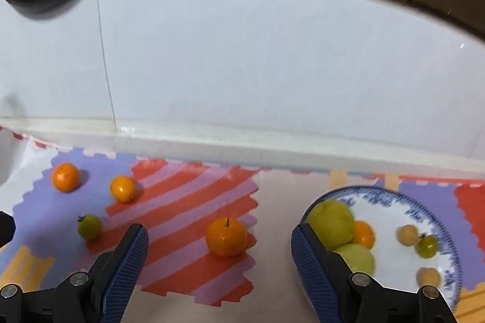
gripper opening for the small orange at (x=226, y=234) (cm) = 4.0
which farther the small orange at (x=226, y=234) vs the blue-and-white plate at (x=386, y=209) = blue-and-white plate
